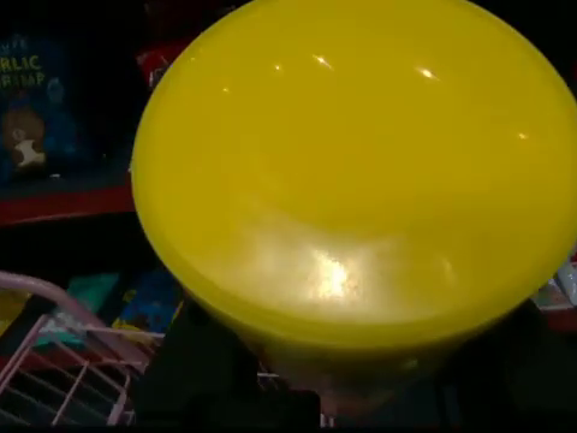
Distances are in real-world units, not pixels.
Euclidean distance point column 66, row 89 to point column 154, row 291 ... 528mm
lens-to-point column 11, row 148 distance ... 774mm
camera distance point column 154, row 291 minus point column 66, row 89 ... 294mm
